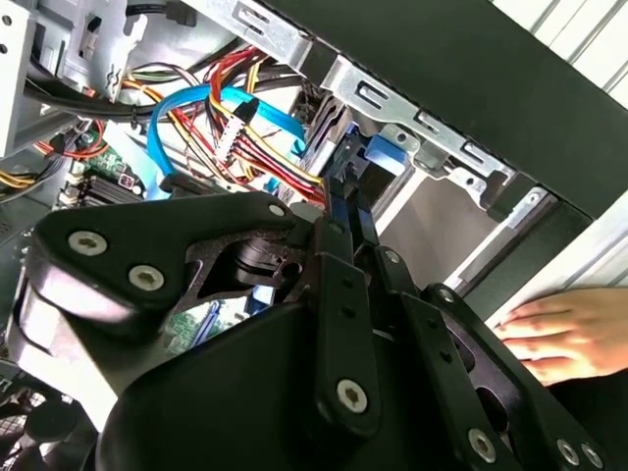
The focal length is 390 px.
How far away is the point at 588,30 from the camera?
0.279m

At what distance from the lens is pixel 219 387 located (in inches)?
2.52

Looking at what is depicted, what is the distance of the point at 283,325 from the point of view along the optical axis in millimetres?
83

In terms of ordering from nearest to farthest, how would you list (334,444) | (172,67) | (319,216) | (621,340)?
(334,444) → (319,216) → (172,67) → (621,340)

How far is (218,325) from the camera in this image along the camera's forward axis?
15.90 inches

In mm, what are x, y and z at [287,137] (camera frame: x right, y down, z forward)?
(-19, -74, 300)

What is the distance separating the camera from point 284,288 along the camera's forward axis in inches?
4.66

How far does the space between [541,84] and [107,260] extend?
142 millimetres

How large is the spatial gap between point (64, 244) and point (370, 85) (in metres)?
0.108

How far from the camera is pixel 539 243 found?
162 mm

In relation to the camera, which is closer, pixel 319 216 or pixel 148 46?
pixel 319 216

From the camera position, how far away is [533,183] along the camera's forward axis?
0.503ft

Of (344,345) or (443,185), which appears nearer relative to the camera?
(344,345)

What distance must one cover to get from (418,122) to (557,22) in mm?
222

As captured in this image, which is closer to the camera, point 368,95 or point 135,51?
point 368,95

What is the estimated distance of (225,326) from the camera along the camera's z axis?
40.6 cm

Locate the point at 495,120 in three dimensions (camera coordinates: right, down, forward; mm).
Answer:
(65, -41, 138)

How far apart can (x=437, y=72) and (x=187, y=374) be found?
0.120 m

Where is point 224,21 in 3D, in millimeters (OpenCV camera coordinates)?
(-29, -70, 126)

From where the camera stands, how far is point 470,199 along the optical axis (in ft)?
0.744

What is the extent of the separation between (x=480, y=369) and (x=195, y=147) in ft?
0.648

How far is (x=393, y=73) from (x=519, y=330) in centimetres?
35.4

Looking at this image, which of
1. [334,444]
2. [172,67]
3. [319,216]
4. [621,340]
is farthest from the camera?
[621,340]
